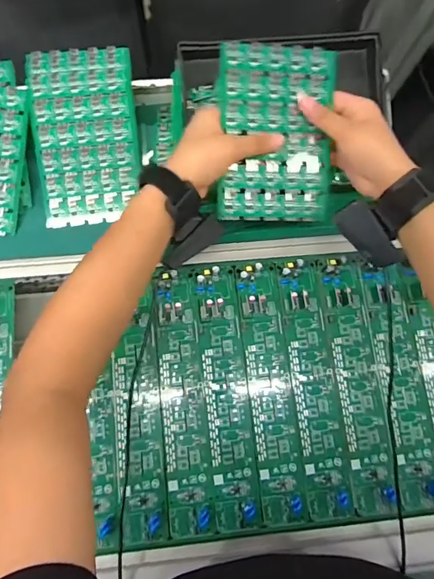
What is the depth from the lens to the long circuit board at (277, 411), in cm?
45.1
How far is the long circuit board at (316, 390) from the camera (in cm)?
45.3
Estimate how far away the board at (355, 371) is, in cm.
45.5
